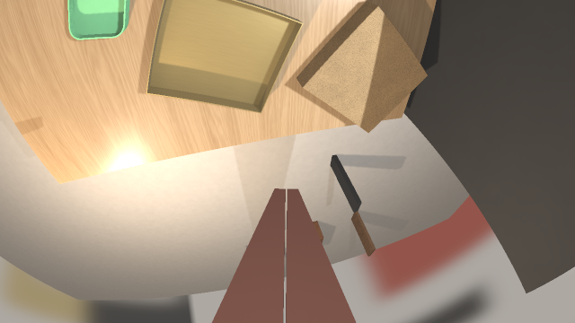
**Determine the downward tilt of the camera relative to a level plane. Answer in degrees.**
~41 degrees

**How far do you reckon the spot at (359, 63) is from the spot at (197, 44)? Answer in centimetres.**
~30.6 centimetres

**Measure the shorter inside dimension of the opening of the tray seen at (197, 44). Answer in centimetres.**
~19.5 centimetres

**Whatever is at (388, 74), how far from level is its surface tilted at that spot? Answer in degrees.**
~0 degrees

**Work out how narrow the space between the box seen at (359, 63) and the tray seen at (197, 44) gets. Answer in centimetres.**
~5.0 centimetres

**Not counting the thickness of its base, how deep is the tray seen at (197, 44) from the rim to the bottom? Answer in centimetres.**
~2.7 centimetres

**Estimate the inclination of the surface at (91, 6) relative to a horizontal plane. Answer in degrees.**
~0 degrees

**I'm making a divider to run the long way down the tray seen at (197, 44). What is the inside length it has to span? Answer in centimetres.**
~22.7 centimetres

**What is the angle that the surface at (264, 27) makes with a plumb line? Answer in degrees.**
~90 degrees

